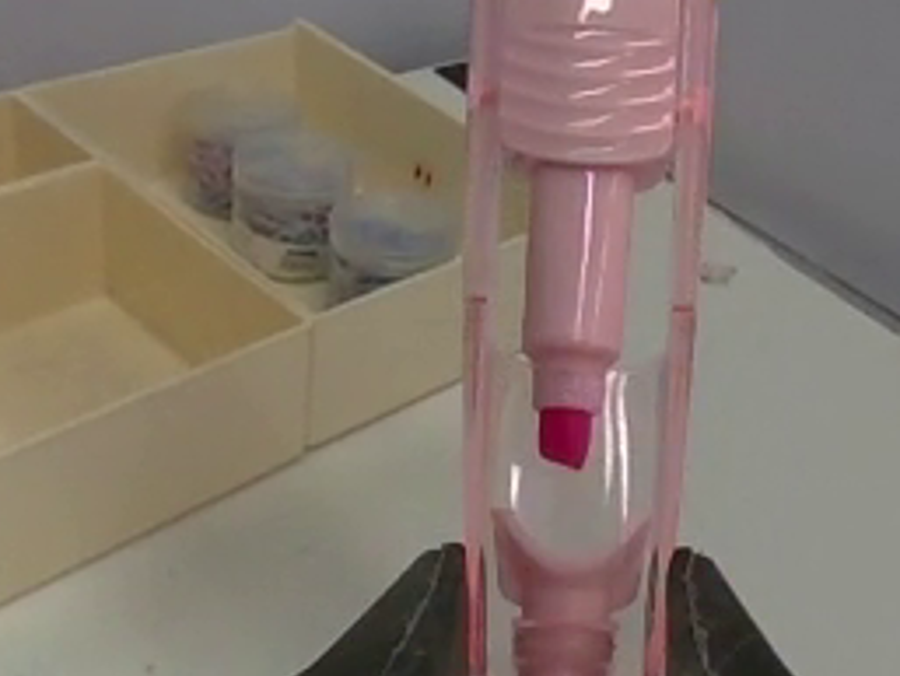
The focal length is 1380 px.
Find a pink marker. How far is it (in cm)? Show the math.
Position in the image: (597, 5)
Edges: (467, 228), (698, 233)
Apparent size = √((698 - 467)² + (233 - 228)²) = 231 px
Real size ≈ 2.4 cm
Depth = focal length × real size / apparent size = 1380 × 2.4 / 231 = 14.3 cm
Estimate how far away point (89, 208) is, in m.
0.610
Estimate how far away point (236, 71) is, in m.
0.721
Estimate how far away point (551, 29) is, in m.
0.141
